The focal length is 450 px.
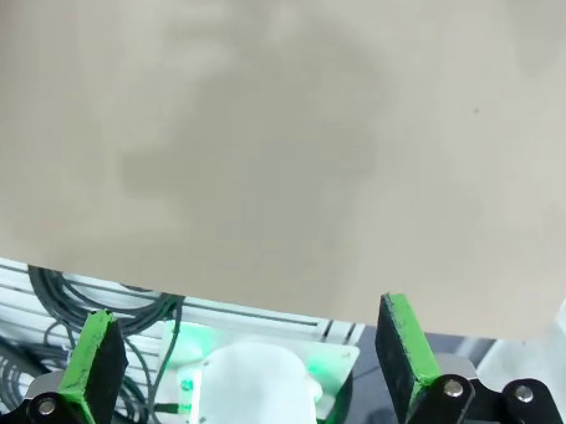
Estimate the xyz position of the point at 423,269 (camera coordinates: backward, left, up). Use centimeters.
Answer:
(-32.9, -10.7, -4.3)

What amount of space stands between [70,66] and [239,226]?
5.88 inches

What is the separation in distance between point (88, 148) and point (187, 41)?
0.298 ft

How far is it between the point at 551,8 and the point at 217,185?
0.857ft

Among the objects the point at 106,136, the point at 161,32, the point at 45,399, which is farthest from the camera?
the point at 106,136

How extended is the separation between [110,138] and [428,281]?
251 millimetres

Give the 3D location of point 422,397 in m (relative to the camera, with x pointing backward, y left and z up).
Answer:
(-0.093, -0.032, -0.041)

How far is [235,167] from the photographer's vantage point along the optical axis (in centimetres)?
27.9

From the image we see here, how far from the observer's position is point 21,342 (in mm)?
504

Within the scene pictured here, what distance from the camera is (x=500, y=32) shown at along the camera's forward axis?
0.255 metres

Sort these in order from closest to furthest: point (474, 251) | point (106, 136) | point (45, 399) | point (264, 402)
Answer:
point (45, 399), point (106, 136), point (474, 251), point (264, 402)

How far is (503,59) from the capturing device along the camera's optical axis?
26.3 cm

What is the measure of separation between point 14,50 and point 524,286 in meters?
0.426

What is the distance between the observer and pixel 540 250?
33.6 centimetres

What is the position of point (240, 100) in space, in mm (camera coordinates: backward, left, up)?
(-260, 24, 66)

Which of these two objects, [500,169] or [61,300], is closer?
[500,169]

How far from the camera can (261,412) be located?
1.466 feet

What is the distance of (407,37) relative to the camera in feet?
0.829

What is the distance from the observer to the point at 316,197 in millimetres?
294

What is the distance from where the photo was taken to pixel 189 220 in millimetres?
292

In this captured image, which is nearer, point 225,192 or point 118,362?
point 118,362

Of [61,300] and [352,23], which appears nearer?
[352,23]

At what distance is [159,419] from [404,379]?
0.576 metres
